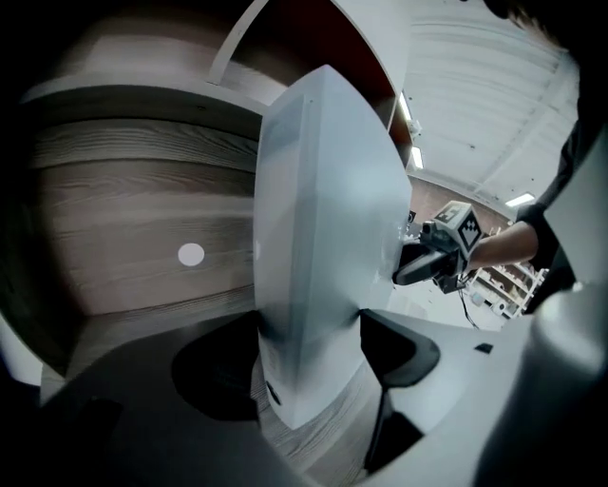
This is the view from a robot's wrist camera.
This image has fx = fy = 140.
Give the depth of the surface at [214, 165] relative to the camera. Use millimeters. approx. 191 mm
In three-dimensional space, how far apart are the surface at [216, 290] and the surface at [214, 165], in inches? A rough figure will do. approx. 11 in
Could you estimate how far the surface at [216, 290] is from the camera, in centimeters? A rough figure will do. approx. 30 cm
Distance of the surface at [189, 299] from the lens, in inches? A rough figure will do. approx. 10 in
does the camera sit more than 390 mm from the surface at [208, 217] no
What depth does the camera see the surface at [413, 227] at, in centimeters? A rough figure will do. approx. 205 cm
